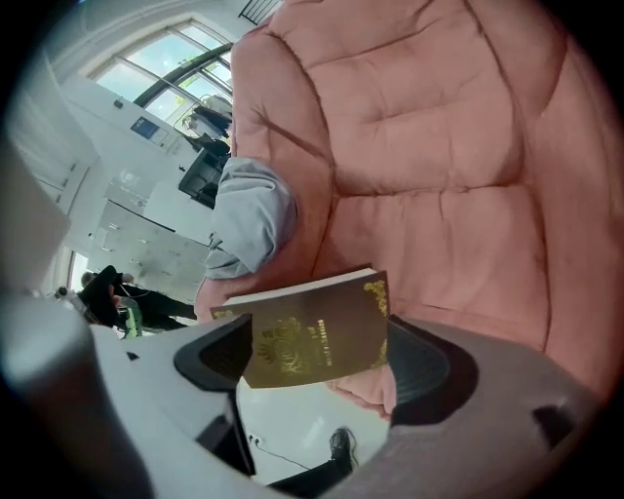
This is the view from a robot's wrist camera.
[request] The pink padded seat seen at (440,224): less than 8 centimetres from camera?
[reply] no
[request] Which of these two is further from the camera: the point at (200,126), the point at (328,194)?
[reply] the point at (200,126)
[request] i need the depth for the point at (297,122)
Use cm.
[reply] 25 centimetres
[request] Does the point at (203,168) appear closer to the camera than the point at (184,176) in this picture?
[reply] no
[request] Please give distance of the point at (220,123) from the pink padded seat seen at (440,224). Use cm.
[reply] 332 centimetres
